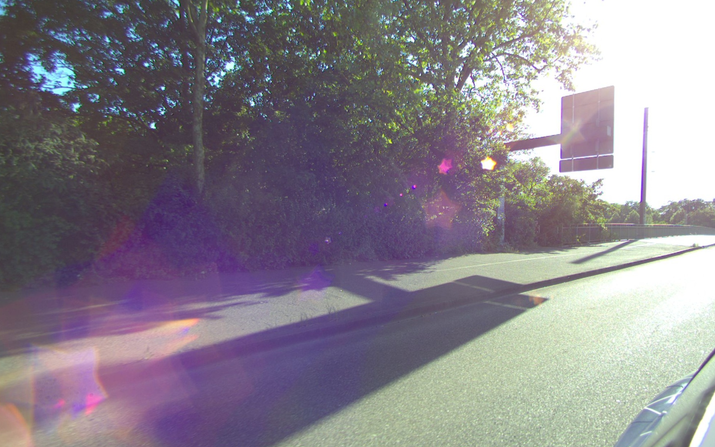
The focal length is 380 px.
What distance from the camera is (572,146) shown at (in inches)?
606

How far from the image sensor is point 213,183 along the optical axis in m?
8.95

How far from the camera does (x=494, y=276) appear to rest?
30.0ft

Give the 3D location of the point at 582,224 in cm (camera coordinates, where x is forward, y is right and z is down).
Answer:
(2328, 1368, 5)

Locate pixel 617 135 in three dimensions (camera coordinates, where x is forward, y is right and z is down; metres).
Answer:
(14.39, 9.77, -3.17)

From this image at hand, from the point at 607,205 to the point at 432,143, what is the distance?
18250mm

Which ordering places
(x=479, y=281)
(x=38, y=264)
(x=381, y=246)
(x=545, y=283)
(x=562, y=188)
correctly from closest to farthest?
1. (x=38, y=264)
2. (x=479, y=281)
3. (x=545, y=283)
4. (x=381, y=246)
5. (x=562, y=188)

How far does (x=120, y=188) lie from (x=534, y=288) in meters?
9.91

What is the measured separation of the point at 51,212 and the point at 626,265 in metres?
16.4

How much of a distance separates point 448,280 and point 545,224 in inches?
648

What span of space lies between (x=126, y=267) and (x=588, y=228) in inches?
974

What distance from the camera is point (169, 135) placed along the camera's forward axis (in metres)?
10.3

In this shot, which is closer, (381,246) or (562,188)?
(381,246)

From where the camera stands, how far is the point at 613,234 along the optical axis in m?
26.8

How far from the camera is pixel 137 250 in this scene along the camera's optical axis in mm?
7569

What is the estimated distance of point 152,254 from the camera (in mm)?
7964

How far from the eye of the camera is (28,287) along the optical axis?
6.38m

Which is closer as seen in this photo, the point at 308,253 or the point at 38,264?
the point at 38,264

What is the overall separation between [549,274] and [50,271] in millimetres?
10793

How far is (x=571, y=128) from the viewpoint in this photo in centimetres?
1546

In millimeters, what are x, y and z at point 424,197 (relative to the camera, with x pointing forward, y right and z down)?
(15159, 2661, -996)

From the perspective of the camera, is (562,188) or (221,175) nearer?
(221,175)

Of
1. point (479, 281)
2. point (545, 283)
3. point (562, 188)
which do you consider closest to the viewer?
point (479, 281)
